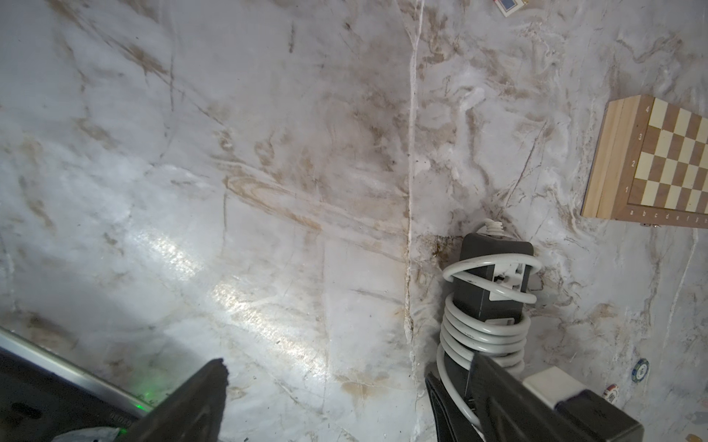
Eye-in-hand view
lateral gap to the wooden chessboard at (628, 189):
right 31 cm
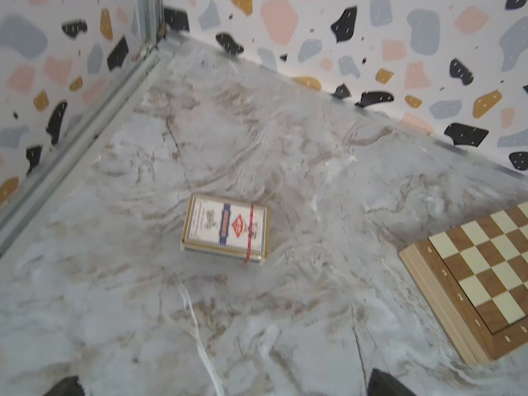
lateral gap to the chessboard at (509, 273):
right 31 cm
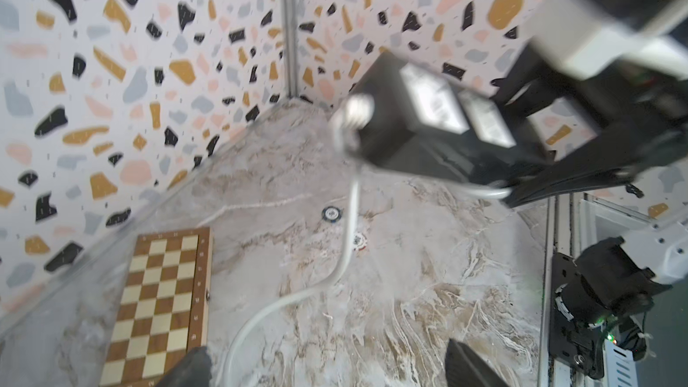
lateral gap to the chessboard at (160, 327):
left 24 cm
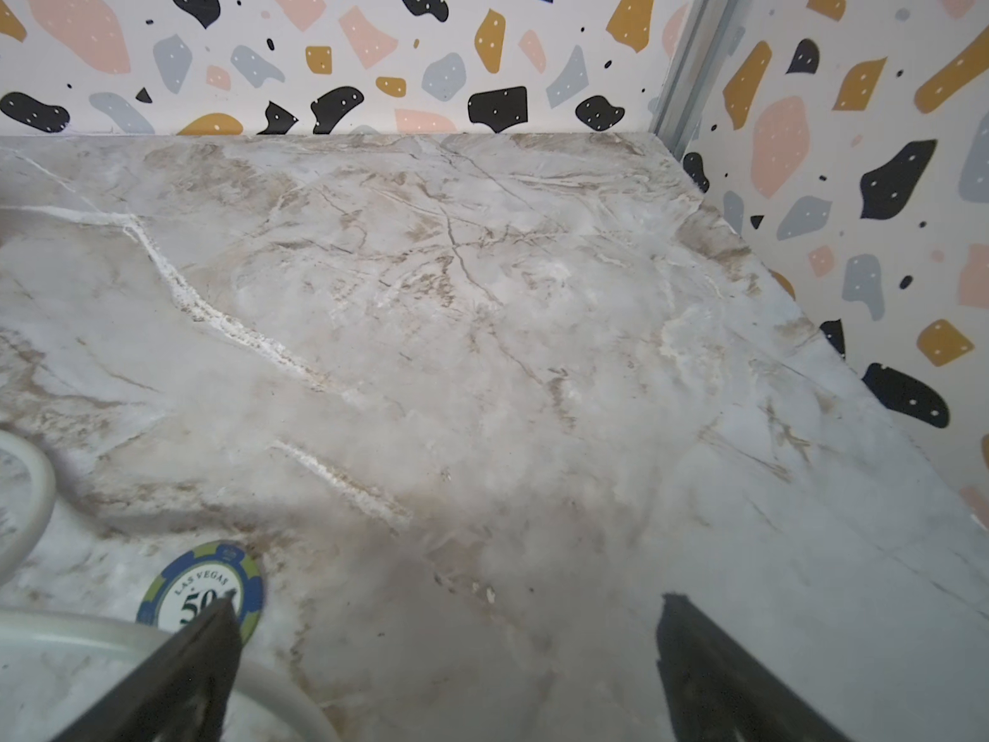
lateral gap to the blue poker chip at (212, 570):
left 9 cm
